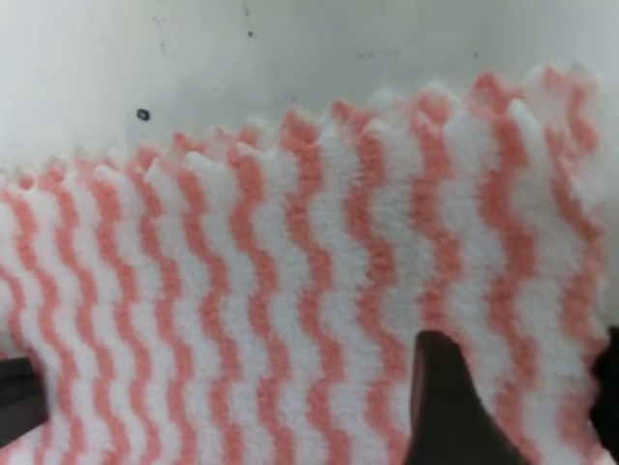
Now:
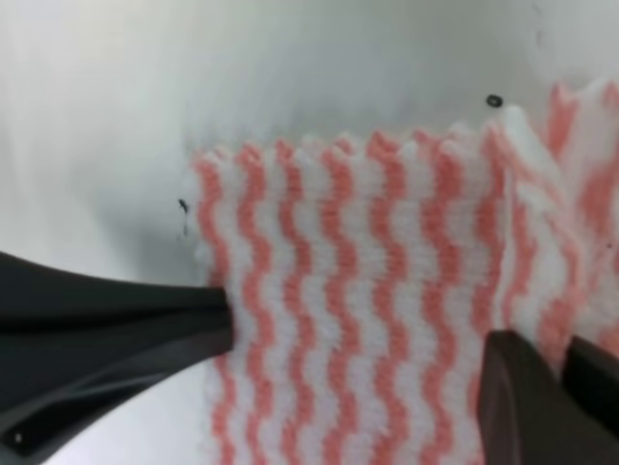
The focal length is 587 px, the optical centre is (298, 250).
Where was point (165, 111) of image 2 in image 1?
out of view
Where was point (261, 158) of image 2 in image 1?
out of view
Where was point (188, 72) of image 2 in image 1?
out of view
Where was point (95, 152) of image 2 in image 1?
out of view
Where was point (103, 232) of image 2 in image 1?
out of view
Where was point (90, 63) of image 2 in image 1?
out of view
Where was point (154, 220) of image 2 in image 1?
out of view
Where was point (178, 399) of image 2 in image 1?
out of view
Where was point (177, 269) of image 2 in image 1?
out of view
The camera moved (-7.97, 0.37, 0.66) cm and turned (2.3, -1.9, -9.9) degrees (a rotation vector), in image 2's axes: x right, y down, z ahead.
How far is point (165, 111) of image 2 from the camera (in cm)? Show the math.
In image 1: out of view, so can't triangulate
Depth ≈ 19.0 cm
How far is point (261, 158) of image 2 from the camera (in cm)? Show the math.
In image 1: out of view, so can't triangulate
Depth ≈ 17.4 cm
